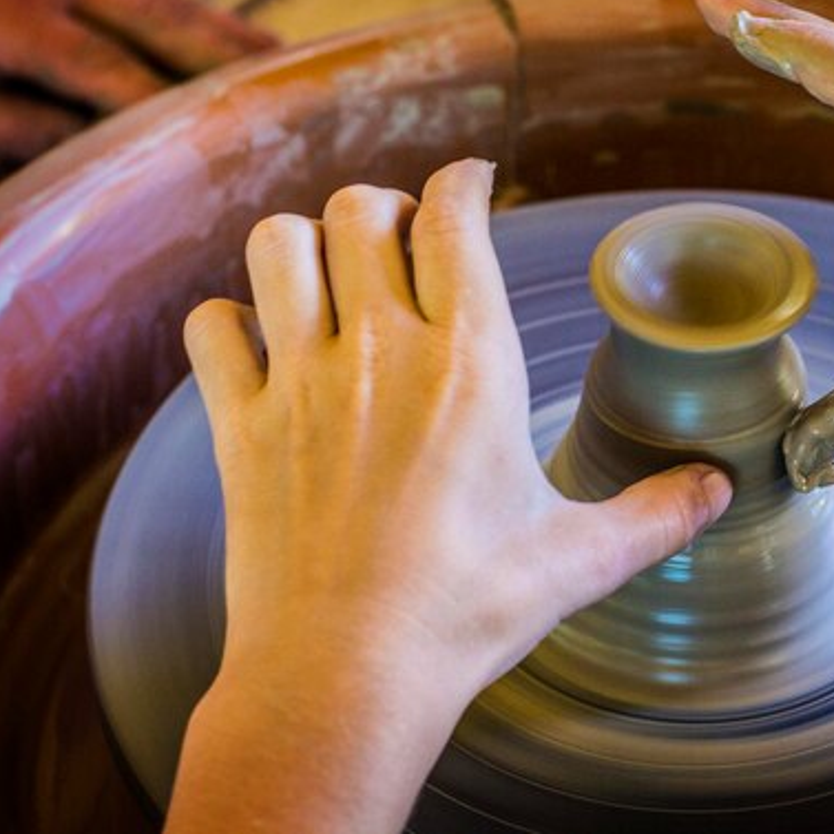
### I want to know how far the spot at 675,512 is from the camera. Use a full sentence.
From the viewpoint of this photo, the spot at 675,512 is 64.9 centimetres away.

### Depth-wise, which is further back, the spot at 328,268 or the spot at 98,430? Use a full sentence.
Comparing the spot at 98,430 and the spot at 328,268, the more distant object is the spot at 98,430.

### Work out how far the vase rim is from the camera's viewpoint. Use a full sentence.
The distance from the camera to the vase rim is 68.6 centimetres.

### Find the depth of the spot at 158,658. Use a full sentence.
The depth of the spot at 158,658 is 71.6 centimetres.

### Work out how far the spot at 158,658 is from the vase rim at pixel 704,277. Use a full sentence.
The distance from the spot at 158,658 to the vase rim at pixel 704,277 is 20.5 centimetres.

